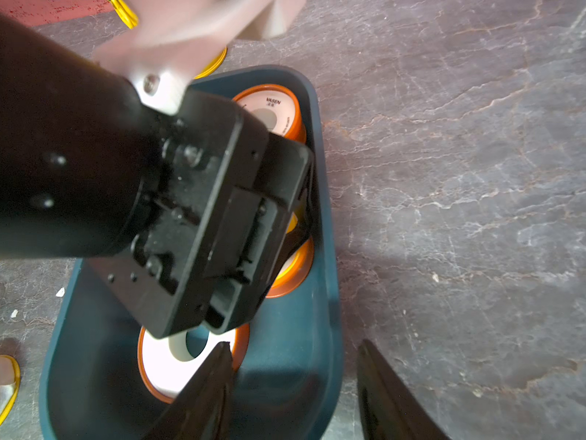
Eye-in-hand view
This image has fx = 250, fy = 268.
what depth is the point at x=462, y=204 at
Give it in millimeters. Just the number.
193
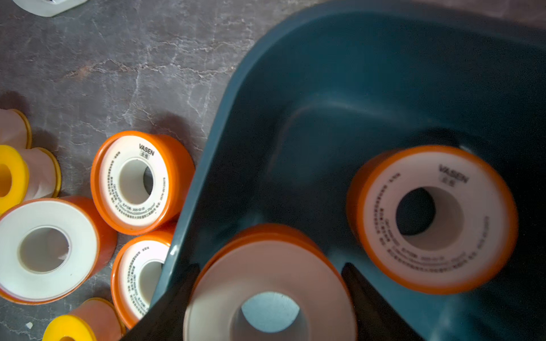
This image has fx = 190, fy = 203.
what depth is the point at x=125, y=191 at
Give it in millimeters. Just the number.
147
